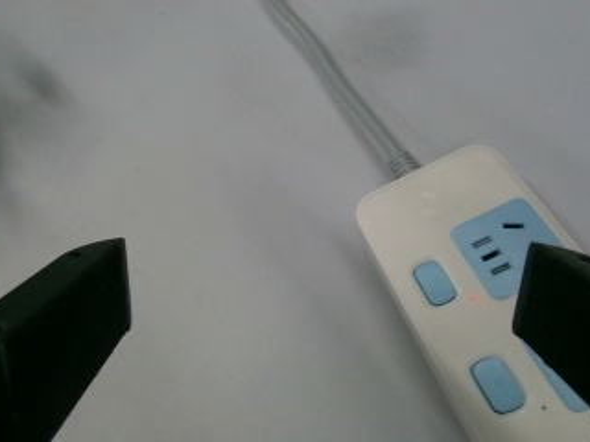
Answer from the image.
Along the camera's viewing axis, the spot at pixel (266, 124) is 26 cm out.
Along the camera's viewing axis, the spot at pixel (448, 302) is 16 cm out.
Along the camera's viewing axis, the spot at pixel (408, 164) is 20 cm out.
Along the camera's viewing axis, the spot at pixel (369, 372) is 18 cm out.
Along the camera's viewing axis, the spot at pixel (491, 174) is 18 cm out.
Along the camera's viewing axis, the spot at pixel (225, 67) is 29 cm out.
